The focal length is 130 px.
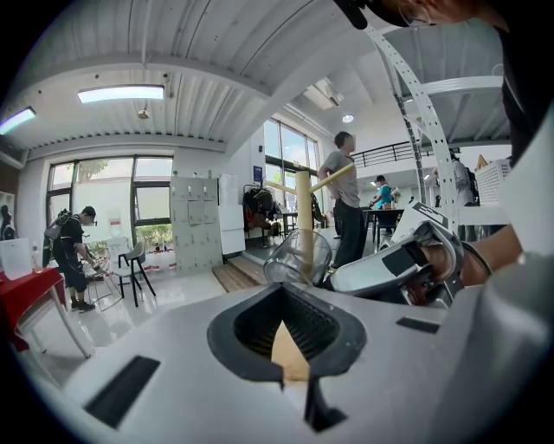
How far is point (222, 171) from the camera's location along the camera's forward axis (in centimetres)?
299.9

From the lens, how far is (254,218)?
9.577 ft

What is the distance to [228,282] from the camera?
5.824ft

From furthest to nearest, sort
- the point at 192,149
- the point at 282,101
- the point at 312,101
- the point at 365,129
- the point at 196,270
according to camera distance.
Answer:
the point at 365,129
the point at 312,101
the point at 192,149
the point at 196,270
the point at 282,101

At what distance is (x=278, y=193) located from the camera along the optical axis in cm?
453.5

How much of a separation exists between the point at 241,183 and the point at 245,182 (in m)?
0.13

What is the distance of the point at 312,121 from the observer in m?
4.89

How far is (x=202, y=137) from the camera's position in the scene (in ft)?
8.24

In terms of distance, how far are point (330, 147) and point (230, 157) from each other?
5.47 meters

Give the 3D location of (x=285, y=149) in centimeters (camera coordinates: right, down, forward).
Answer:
(22.4, -268.6, 472.4)

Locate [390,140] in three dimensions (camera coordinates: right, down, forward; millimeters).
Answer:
(4724, -3299, 4025)

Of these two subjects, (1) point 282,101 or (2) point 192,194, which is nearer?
(1) point 282,101

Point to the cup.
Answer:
(299, 257)

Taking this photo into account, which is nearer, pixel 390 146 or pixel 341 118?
pixel 390 146

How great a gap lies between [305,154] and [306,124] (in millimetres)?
1434

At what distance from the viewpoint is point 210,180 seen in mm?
2424

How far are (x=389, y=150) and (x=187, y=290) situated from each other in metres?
7.74

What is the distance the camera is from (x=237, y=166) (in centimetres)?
326.8
